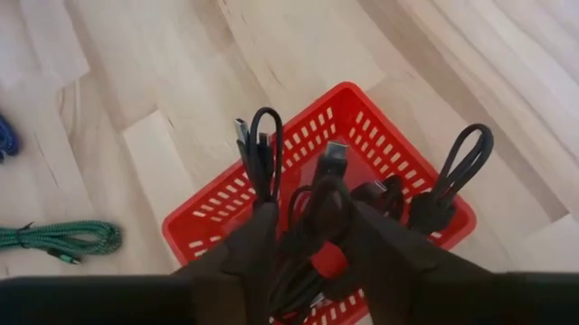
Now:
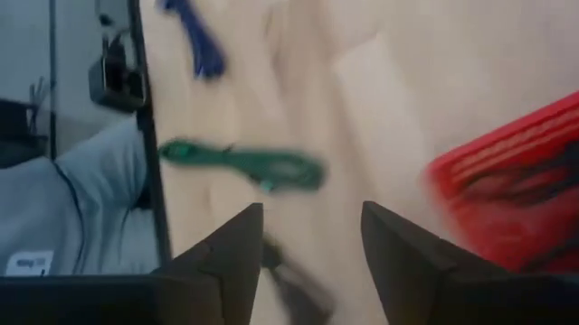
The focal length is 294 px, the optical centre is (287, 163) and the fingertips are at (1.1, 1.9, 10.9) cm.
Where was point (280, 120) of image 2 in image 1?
[79, 191]
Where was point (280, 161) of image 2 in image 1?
[78, 231]
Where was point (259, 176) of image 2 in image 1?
[58, 250]
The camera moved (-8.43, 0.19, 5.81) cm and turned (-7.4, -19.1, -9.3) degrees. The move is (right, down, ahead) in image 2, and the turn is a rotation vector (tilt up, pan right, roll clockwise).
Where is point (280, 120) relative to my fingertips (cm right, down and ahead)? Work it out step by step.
Same point in image 1: (79, 191)
Lens distortion: small
With the camera's turn undone = (79, 191) rotated by (7.4, 19.1, 9.3) degrees = (203, 130)
Disparity in x = 203 - 280 = -77 px
Pixels from centre = 203 - 287 = -84 px
Depth = (focal length * move right - pixels from centre * move ahead) / disparity = (294 * (-8.43) - (-84) * 5.81) / (-77) = (-2478.42 - (-488.04)) / (-77) = -1990.38 / (-77) = 25.8 cm
Right of the camera = (x - centre x) * depth / focal length = (280 - 287) * 25.8 / 294 = -0.6 cm
Down from the camera = (y - centre y) * depth / focal length = (120 - 163) * 25.8 / 294 = -3.8 cm
Offset = (right, down, depth) - fingertips = (-0.6, -3.8, 25.8) - (1.1, 1.9, 10.9) = (-1.7, -5.7, 14.9) cm
Between the fingers? no
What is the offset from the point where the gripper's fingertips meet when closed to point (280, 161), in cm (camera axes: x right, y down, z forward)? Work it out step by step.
Same point in image 1: (78, 231)
Lens distortion: small
With the camera's turn undone = (78, 231) rotated by (7.4, 19.1, 9.3) degrees = (199, 163)
Disparity in x = 199 - 280 = -81 px
Pixels from centre = 199 - 287 = -88 px
Depth = (focal length * move right - pixels from centre * move ahead) / disparity = (294 * (-8.43) - (-88) * 5.81) / (-81) = (-2478.42 - (-511.28)) / (-81) = -1967.14 / (-81) = 24.3 cm
Right of the camera = (x - centre x) * depth / focal length = (280 - 287) * 24.3 / 294 = -0.6 cm
Down from the camera = (y - centre y) * depth / focal length = (161 - 163) * 24.3 / 294 = -0.2 cm
Offset = (right, down, depth) - fingertips = (-0.6, -0.2, 24.3) - (1.1, 1.9, 10.9) = (-1.7, -2.1, 13.4) cm
Between the fingers? no
